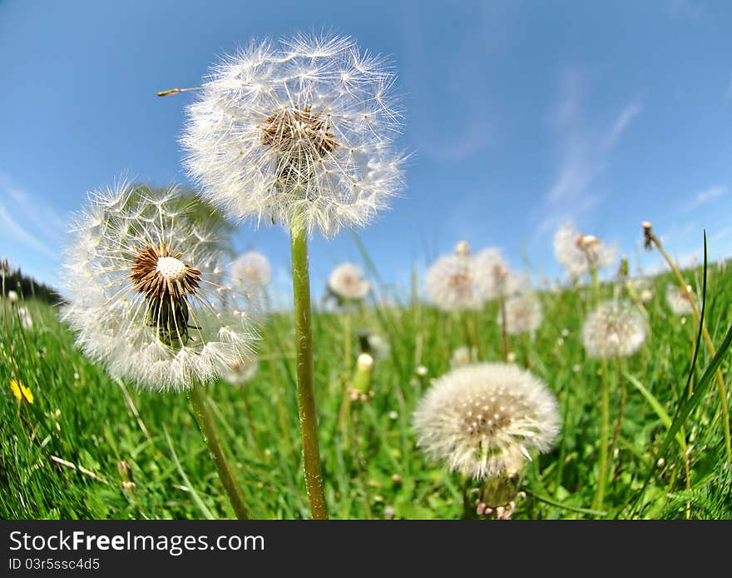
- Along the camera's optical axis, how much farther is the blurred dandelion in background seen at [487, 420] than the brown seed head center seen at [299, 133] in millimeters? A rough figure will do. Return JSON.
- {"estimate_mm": 35}
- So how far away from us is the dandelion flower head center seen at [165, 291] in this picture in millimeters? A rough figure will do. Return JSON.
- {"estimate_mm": 126}
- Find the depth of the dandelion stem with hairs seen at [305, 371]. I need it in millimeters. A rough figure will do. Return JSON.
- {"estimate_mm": 126}
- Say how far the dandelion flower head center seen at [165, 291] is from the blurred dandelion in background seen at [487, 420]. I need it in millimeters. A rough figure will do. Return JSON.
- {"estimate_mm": 95}
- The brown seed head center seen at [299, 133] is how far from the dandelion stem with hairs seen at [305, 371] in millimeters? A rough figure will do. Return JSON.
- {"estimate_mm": 53}
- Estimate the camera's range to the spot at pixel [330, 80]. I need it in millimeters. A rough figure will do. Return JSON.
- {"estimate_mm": 137}
